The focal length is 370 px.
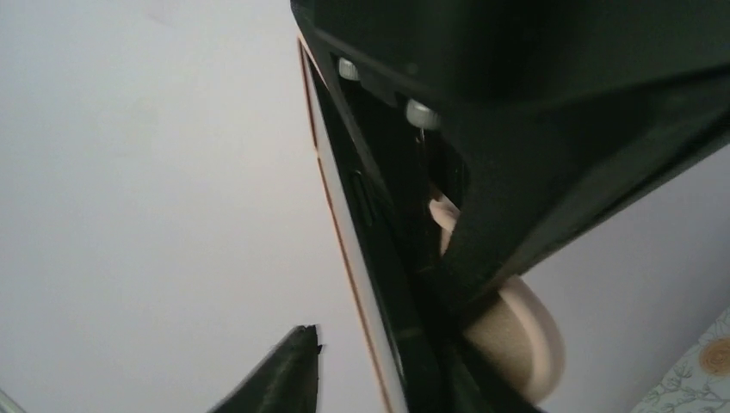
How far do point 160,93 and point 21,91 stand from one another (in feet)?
0.692

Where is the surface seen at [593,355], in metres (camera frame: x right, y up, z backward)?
(0.240, -0.159, -0.389)

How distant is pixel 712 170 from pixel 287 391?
45.0 cm

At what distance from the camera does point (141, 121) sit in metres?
0.463

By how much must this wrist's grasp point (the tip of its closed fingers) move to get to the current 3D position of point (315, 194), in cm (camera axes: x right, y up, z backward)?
(-5.9, 4.6, -32.7)

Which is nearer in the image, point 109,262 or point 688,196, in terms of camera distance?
point 688,196

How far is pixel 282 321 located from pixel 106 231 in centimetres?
27.0

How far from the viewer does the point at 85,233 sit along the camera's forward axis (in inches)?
19.60

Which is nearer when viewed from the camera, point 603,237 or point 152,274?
point 603,237

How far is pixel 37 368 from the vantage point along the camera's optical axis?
21.35 inches

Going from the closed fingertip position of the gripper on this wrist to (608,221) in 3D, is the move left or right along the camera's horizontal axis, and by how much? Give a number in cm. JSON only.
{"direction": "right", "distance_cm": 23.9}

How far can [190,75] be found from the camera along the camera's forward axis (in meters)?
0.442

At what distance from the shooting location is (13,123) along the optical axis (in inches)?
19.77

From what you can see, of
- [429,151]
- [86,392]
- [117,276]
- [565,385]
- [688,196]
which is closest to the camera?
[429,151]

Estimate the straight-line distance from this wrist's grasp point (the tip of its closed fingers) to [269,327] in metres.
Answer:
0.396

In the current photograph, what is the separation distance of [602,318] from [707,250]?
11.6 cm

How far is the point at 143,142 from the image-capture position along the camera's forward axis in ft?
1.528

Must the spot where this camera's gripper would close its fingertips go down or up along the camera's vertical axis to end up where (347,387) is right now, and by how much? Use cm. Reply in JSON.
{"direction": "down", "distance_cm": 18.2}

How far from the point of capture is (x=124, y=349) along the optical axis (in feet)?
1.661

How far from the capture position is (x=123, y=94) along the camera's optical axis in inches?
18.23

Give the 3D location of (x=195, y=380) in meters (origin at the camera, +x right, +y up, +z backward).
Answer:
(-0.225, -0.231, -0.487)

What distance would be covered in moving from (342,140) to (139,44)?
48.6 centimetres

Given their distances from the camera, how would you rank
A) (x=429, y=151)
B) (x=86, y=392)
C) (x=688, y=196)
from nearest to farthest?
(x=429, y=151) → (x=688, y=196) → (x=86, y=392)

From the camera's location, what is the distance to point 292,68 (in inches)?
16.27

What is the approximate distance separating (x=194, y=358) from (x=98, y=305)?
15.9 cm

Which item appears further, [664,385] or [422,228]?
[664,385]

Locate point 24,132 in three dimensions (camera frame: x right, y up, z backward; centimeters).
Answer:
(-46.2, 9.9, -49.9)
